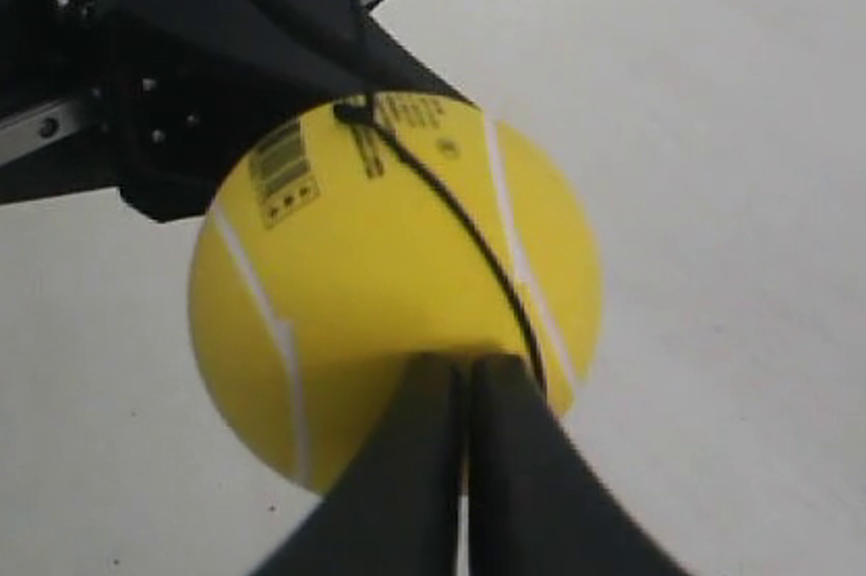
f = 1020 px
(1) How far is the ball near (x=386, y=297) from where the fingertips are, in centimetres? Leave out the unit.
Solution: 1.9
